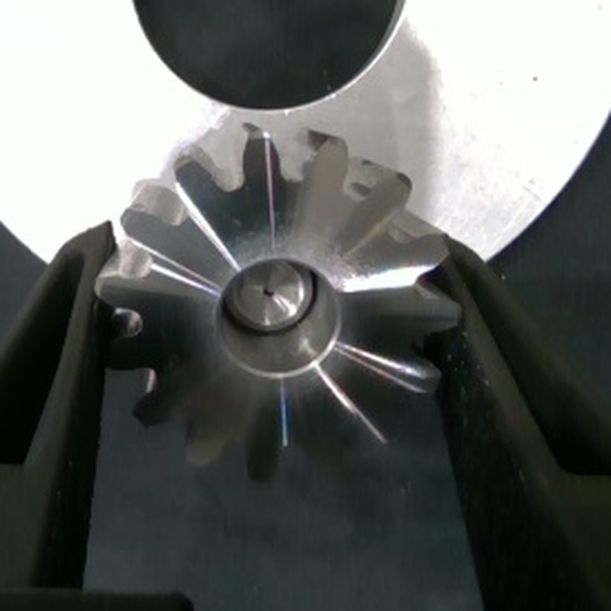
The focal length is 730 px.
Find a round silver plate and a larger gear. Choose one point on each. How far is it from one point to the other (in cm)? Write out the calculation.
Round silver plate: at (473, 108), depth: about 13.2 cm
Larger gear: at (279, 306), depth: about 10.4 cm
Difference across the image: about 5.2 cm
Depth difference = 13.2 - 10.4 = 2.8 cm
Total distance = sqrt(difference across the image^2 + depth difference^2) = sqrt(5.2^2 + 2.8^2) = 5.9 cm
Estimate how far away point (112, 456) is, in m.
0.159
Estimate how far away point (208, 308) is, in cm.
10.0
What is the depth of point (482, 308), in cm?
10.0
